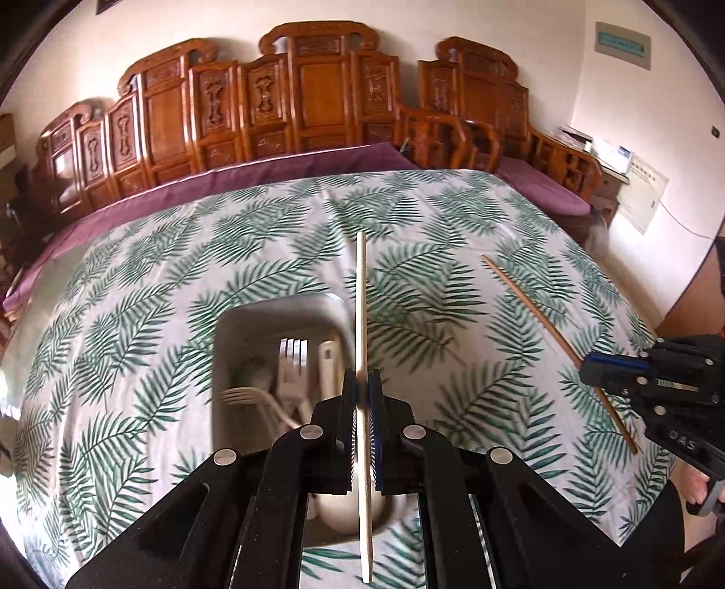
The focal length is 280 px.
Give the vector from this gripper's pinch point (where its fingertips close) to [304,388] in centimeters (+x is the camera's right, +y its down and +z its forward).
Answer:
(-5.1, 3.6, 10.4)

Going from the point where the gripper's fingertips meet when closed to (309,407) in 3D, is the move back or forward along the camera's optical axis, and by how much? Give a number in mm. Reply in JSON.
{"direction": "forward", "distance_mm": 100}

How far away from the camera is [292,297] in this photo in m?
0.258

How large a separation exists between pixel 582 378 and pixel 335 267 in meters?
0.308

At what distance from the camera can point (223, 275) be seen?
0.353m

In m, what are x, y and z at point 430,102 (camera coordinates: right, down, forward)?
(0.324, -0.978, 1.032)

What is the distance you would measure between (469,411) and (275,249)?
1.093ft

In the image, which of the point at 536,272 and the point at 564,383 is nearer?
the point at 564,383

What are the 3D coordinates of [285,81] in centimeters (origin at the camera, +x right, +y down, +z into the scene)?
(-32.3, -95.5, 84.9)

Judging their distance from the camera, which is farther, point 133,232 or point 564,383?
point 133,232

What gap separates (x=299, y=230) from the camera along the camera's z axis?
425mm

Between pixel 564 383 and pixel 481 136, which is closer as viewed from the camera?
pixel 564 383

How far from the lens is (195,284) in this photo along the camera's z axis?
341 mm

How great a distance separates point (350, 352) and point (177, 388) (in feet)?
0.621

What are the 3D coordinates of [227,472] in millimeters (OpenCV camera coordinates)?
(-37, 45, 61)

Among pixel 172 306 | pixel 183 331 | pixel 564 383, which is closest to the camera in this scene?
pixel 564 383

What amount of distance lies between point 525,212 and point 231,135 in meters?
1.134

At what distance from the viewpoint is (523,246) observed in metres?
0.429

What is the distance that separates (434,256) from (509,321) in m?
0.142

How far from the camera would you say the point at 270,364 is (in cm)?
26.0

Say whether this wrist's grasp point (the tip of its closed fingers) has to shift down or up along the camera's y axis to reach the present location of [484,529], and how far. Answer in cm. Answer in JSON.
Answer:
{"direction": "down", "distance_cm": 2.4}

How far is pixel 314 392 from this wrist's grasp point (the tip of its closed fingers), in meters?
0.131

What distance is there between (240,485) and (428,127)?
1.056 m

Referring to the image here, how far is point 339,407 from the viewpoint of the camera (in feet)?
0.313

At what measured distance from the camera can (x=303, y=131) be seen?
1.003 metres

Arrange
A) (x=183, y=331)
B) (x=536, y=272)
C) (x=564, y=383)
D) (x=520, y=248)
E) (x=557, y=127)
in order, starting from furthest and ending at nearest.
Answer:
(x=557, y=127)
(x=520, y=248)
(x=536, y=272)
(x=183, y=331)
(x=564, y=383)

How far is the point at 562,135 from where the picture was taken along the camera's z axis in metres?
1.172
